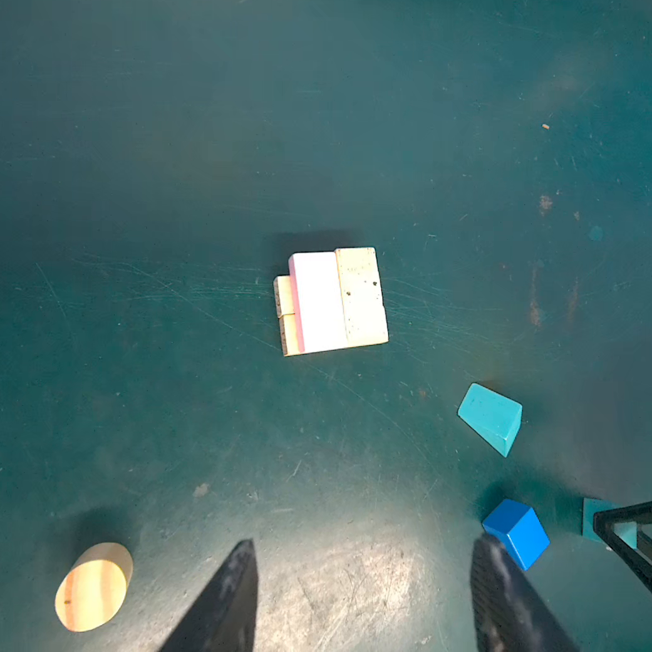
Input: To move the pale block at pixel column 366, row 329 onto the spot of the teal cube at pixel column 491, row 413 by the shortest path, which way does it go in the image, right or left?
Output: Right
Input: If the pale block at pixel column 366, row 329 is towed to the left on screen, is it being pulled toward the teal cube at pixel column 491, row 413?
Output: No
